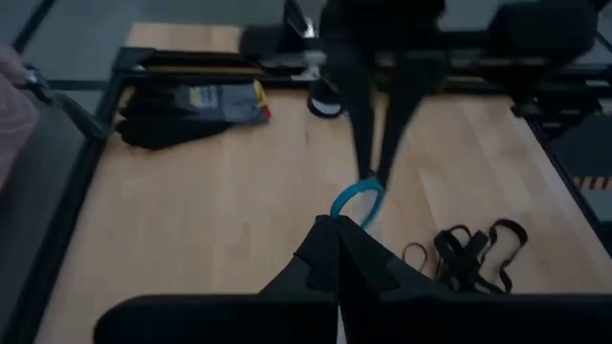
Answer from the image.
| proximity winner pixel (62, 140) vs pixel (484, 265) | pixel (484, 265) |
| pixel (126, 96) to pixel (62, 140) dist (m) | 0.995 |
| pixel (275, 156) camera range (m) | 0.471 |
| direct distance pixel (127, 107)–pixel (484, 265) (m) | 0.558 |
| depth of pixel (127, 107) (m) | 0.469 |
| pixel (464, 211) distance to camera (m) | 0.450 |
